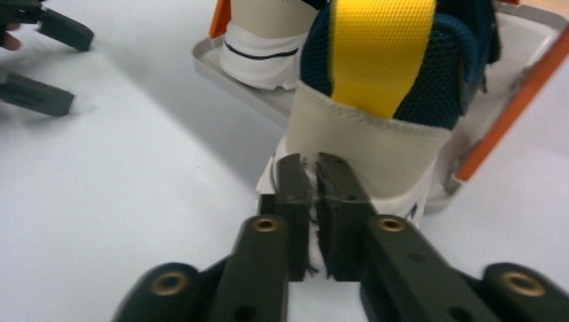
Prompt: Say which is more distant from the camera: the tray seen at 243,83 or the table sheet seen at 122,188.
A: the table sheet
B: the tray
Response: B

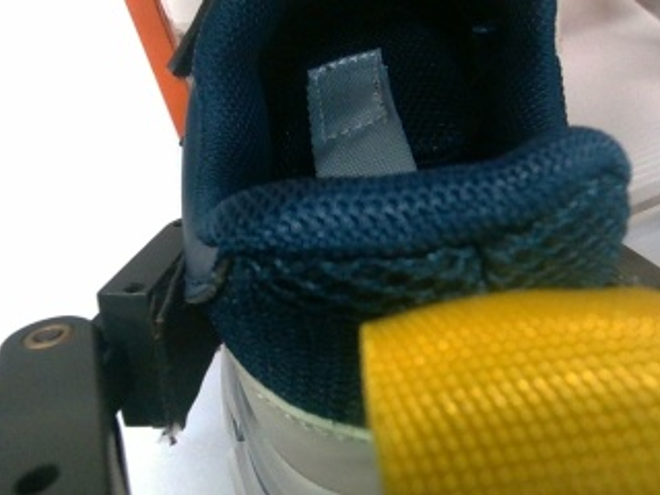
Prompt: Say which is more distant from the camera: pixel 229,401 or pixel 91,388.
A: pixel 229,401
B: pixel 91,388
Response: A

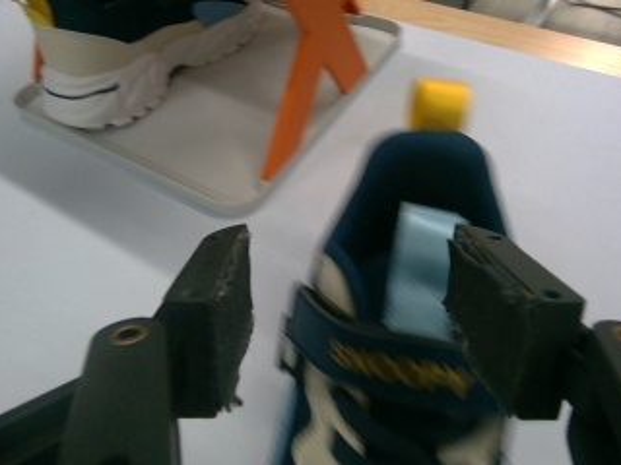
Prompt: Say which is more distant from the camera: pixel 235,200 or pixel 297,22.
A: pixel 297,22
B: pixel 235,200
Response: B

